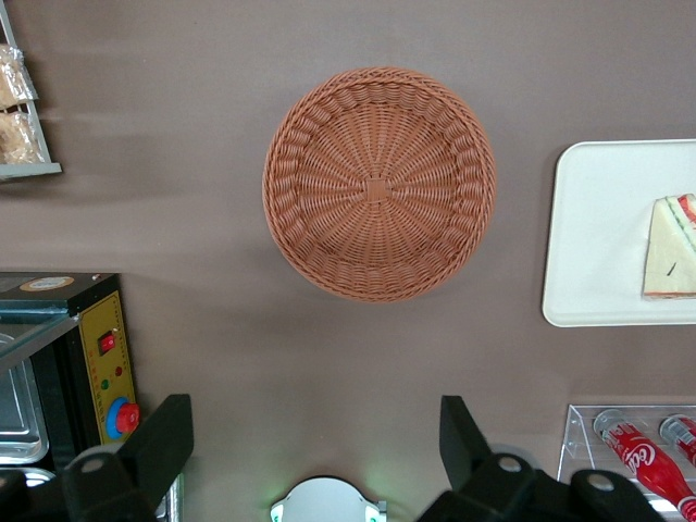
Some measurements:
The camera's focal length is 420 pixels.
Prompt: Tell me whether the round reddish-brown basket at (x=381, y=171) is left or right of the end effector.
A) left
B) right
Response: B)

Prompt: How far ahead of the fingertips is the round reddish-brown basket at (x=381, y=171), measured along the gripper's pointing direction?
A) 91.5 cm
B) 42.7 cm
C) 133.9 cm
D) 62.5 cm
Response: B)

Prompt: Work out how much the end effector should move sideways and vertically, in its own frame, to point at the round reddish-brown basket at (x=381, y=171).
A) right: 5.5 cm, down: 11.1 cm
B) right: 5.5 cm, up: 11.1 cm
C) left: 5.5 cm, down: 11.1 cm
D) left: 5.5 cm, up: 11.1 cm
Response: B)

